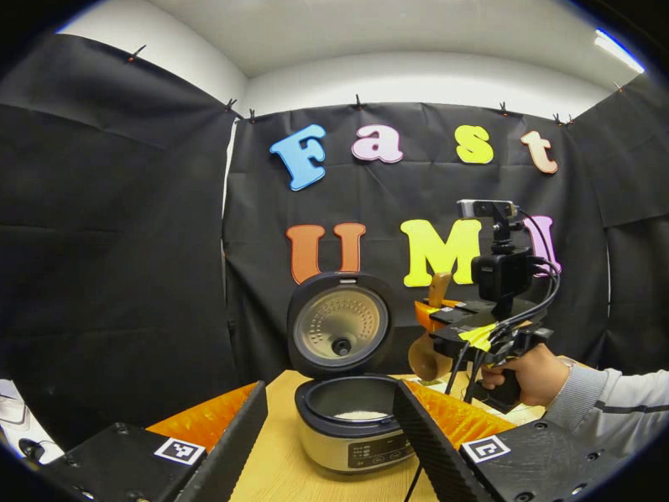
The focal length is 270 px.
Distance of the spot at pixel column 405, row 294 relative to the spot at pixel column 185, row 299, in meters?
0.788 meters

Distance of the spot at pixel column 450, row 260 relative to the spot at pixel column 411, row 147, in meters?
0.575 meters

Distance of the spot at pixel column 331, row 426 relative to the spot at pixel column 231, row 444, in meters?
0.309 meters

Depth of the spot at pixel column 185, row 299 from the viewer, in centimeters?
82.1 centimeters

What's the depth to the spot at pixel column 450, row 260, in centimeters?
92.3 centimeters

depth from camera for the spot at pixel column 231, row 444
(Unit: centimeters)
7.5 centimeters

